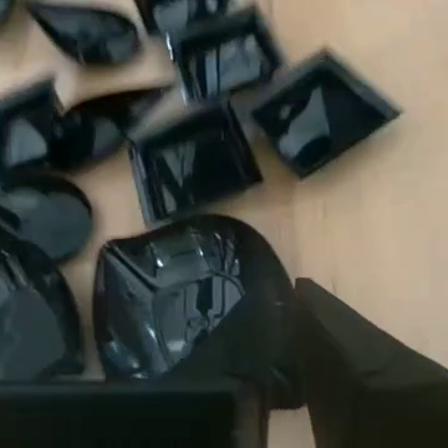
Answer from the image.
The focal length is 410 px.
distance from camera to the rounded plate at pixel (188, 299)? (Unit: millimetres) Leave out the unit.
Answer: 165
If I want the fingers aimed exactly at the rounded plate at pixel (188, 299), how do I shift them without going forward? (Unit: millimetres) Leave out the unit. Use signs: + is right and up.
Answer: (-34, -30)
